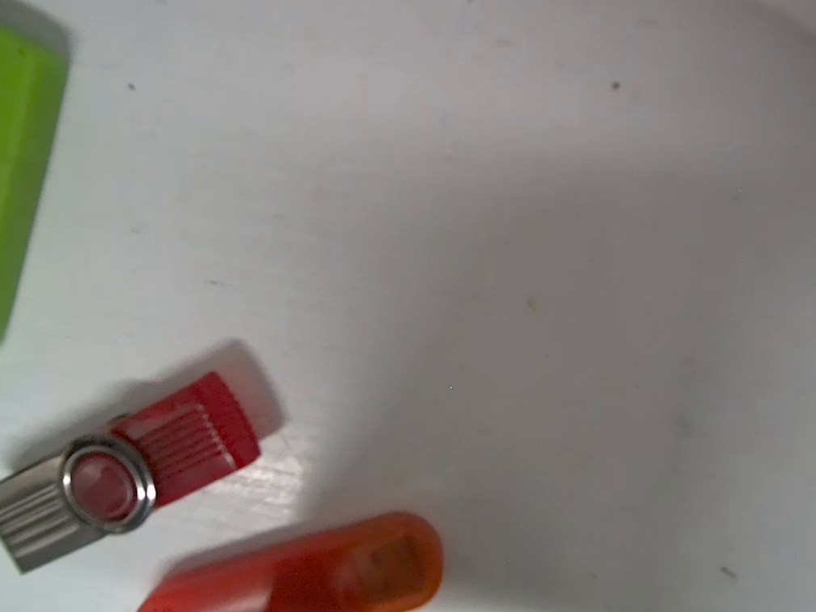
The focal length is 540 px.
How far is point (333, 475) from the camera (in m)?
0.106
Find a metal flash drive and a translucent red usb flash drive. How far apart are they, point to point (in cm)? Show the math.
Metal flash drive: at (89, 494), depth ≈ 10.0 cm
Translucent red usb flash drive: at (341, 577), depth ≈ 10.4 cm
Gap in the image plane ≈ 4.9 cm
Depth gap = 10.4 - 10.0 = 0.4 cm
Straight-line distance = √(gap in the image plane² + depth gap²) = √(4.9² + 0.4²) = 4.9 cm
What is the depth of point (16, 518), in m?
0.102
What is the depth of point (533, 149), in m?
0.089
